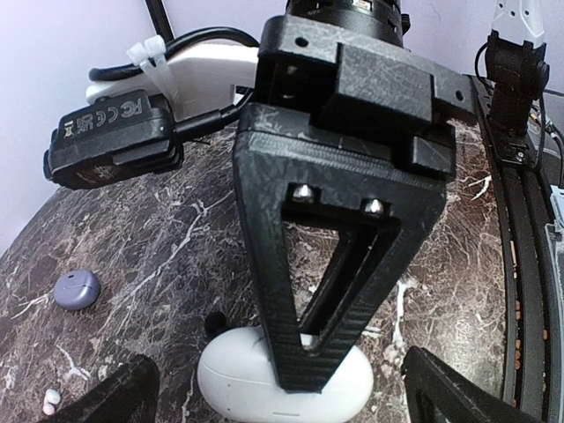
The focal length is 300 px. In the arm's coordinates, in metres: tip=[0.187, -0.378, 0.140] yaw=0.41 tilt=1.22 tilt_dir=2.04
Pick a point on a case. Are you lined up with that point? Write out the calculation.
Case: at (237, 383)
Spot straight below the gripper: (282, 373)
Offset right in the image ≈ -0.015 m
Offset up in the image ≈ -0.003 m
Image right, in the arm's axes = (cos(yaw), sin(yaw)) = (cos(0.41), sin(0.41)) = (0.917, 0.399)
Image up, in the arm's axes = (-sin(yaw), cos(yaw)) = (-0.399, 0.917)
Move = offset right × image right + offset up × image up = -0.015 × (0.917, 0.399) + (-0.003) × (-0.399, 0.917) = (-0.013, -0.009) m
Target = tip + move = (0.187, -0.378) + (-0.013, -0.009) = (0.174, -0.387) m
Length of the move = √((-0.013)² + (-0.009)²) = 0.016 m
Lined up (within 0.02 m)? 0.016 < 0.02, so yes
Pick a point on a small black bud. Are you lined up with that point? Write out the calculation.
Small black bud: at (214, 323)
Spot straight below the gripper: (282, 373)
Offset right in the image ≈ -0.077 m
Offset up in the image ≈ 0.080 m
Image right, in the arm's axes = (cos(yaw), sin(yaw)) = (cos(0.41), sin(0.41)) = (0.917, 0.399)
Image up, in the arm's axes = (-sin(yaw), cos(yaw)) = (-0.399, 0.917)
Move = offset right × image right + offset up × image up = -0.077 × (0.917, 0.399) + 0.080 × (-0.399, 0.917) = (-0.103, 0.043) m
Target = tip + move = (0.187, -0.378) + (-0.103, 0.043) = (0.084, -0.335) m
Length of the move = √((-0.103)² + 0.043²) = 0.112 m
Lined up (within 0.02 m)? 0.112 ≥ 0.02, so no
